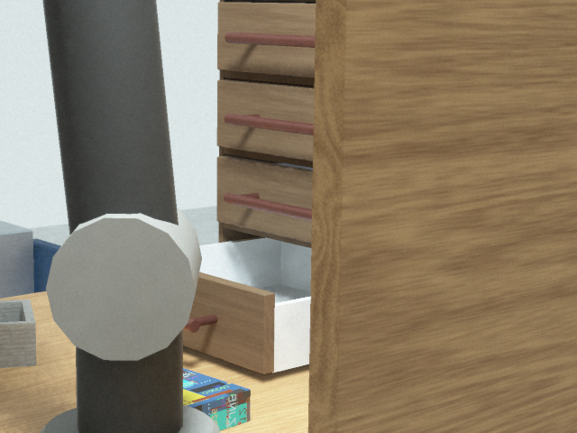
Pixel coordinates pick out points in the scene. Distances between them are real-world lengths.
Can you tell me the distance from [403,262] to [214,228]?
567.6 centimetres

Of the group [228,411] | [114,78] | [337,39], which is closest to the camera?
[337,39]

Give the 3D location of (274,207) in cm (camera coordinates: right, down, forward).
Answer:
(-1.3, -0.8, 118.9)

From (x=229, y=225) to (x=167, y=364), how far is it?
519mm

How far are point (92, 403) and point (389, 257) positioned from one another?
308mm

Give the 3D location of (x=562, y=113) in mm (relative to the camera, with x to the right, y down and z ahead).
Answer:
(144, -54, 648)

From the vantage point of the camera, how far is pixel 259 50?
123.6cm

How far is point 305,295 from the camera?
1.327m

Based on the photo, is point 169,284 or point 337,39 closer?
point 337,39

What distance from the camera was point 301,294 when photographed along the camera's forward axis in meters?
1.331

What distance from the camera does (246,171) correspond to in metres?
1.271

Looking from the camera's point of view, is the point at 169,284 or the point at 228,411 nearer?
the point at 169,284

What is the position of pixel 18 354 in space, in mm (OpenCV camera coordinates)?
(-238, 122, 1089)

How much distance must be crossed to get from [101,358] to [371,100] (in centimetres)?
30.8

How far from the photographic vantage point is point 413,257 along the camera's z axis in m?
0.587

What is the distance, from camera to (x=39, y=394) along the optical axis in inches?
39.98

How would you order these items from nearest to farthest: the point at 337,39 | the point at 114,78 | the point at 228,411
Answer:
the point at 337,39
the point at 114,78
the point at 228,411

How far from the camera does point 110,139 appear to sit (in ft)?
2.531

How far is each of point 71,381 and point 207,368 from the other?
0.121m

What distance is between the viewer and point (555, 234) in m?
0.659

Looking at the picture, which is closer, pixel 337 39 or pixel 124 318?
pixel 337 39

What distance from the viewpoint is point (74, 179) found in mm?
786

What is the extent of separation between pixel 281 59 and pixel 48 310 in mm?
359
